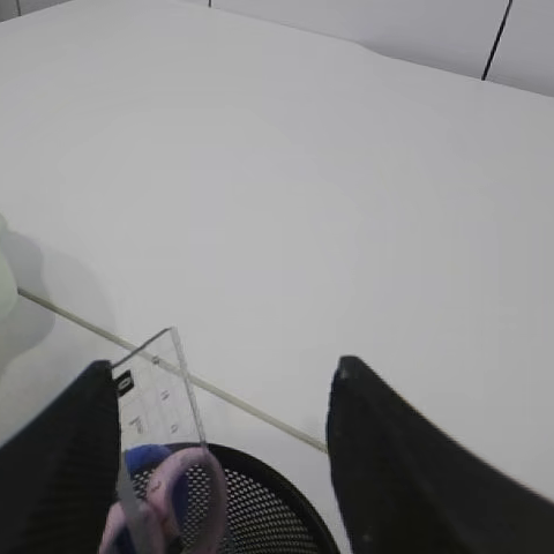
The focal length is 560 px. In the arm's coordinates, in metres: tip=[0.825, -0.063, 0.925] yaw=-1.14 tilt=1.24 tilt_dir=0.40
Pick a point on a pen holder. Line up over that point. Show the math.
Pen holder: at (260, 508)
Where the gripper would land: (203, 495)
Gap right in the image ~ 0.017 m
Gap up in the image ~ 0.002 m
Image right, in the arm's axes = (cos(yaw), sin(yaw)) = (cos(-1.14), sin(-1.14)) = (0.418, -0.909)
Image up, in the arm's axes = (-sin(yaw), cos(yaw)) = (0.909, 0.418)
Move = gap right * image right + gap up * image up = 0.017 * (0.418, -0.909) + 0.002 * (0.909, 0.418) = (0.009, -0.015) m
Goal = tip + move = (0.825, -0.063) + (0.009, -0.015) = (0.834, -0.078) m
Length of the move = sqrt(0.009**2 + (-0.015)**2) = 0.017 m
Lined up before the move (within 0.02 m)? 0.017 < 0.02, so yes
